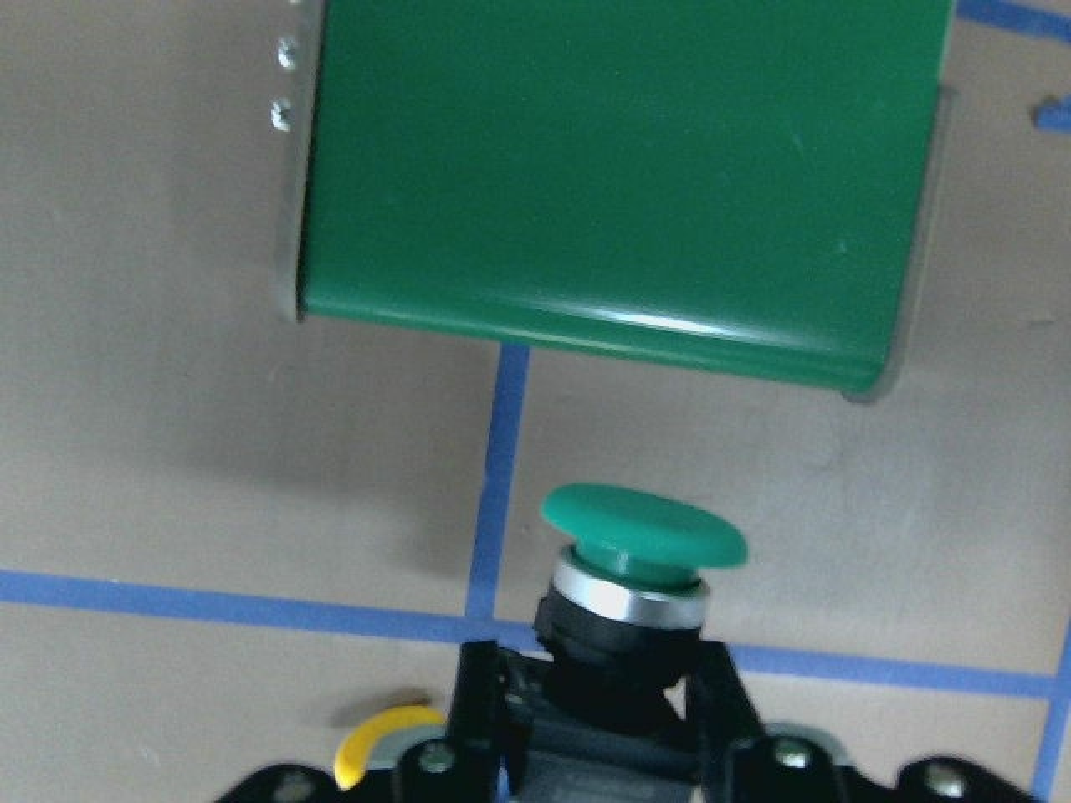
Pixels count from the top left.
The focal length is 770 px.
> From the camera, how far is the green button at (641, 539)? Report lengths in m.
0.146
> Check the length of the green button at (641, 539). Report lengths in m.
0.041
